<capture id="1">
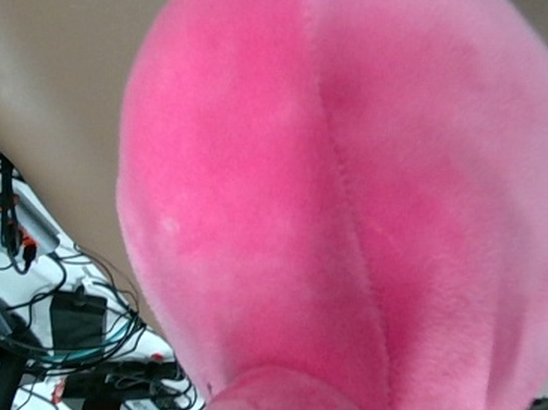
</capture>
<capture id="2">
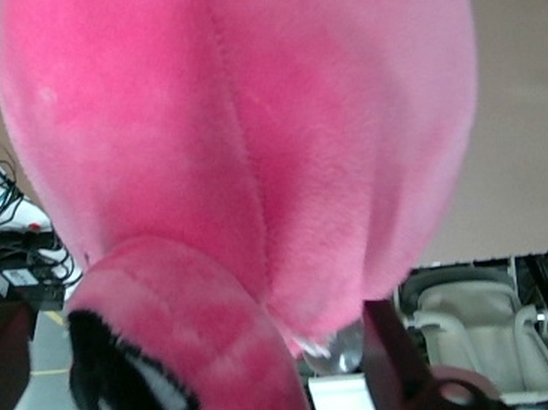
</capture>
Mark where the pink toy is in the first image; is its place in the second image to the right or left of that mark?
Left.
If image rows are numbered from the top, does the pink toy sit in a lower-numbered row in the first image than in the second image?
No.
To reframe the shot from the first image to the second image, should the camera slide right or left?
Right.
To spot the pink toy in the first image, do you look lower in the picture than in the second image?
Yes.
